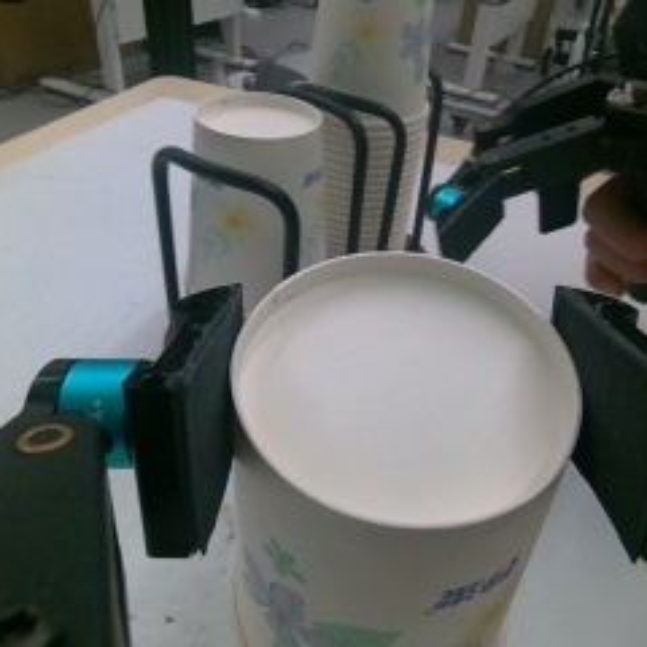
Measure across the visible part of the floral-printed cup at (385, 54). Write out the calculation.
Physical span ≈ 5.8 cm
Endpoints: (314, 47), (426, 58)
Span in the image = √((426 - 314)² + (58 - 47)²) = 113 px
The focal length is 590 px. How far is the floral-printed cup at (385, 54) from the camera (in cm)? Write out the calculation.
Depth = focal length · physical span / span in the image = 590 · 5.8 / 113 = 30.3 cm
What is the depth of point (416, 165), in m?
0.340
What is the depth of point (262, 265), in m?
0.251
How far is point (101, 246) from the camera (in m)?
0.396
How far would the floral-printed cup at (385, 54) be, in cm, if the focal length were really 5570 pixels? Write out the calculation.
Depth = focal length · physical span / span in the image = 5570 · 5.8 / 113 = 285.9 cm
